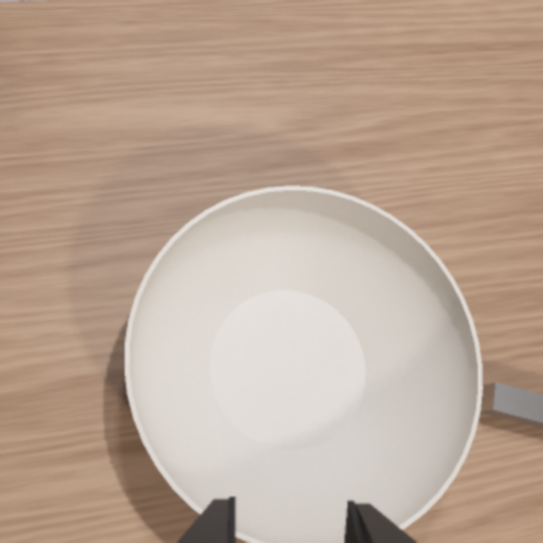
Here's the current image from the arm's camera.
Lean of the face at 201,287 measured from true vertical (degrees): 56
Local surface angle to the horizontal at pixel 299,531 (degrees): 56
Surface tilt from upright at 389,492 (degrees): 42
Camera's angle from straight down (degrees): 21
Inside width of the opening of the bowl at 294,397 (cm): 10.9
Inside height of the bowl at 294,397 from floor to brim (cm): 2.7
